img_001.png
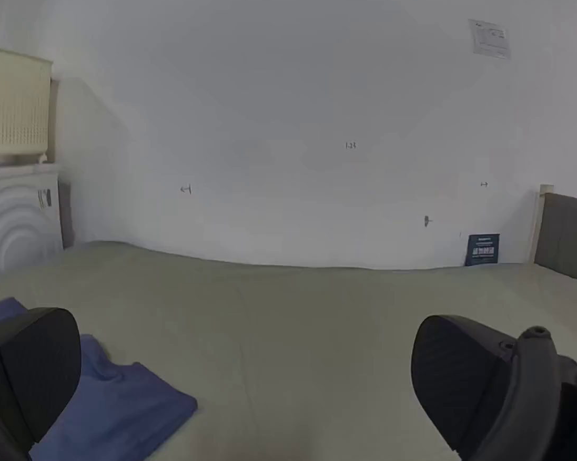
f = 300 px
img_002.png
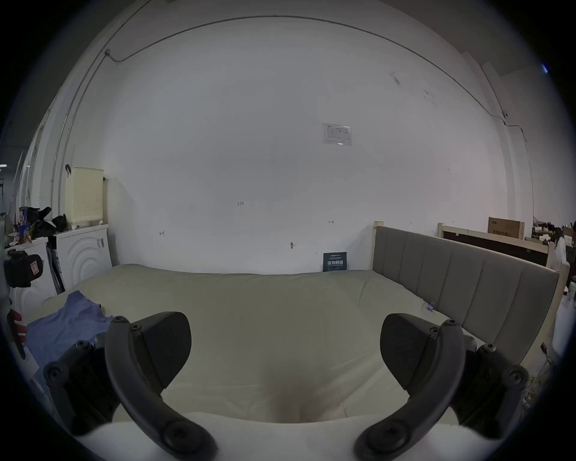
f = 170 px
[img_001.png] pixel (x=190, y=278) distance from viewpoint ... 0.94 meters
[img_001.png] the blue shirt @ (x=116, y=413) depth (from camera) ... 0.37 meters
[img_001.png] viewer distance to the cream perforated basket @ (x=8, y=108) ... 0.76 meters
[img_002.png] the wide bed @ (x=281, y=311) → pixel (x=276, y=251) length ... 0.52 meters
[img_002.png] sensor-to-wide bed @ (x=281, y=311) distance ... 0.65 meters
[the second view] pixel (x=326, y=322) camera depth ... 0.57 meters
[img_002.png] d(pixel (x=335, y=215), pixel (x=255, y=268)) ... 0.65 meters
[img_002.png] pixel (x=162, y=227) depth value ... 1.05 meters
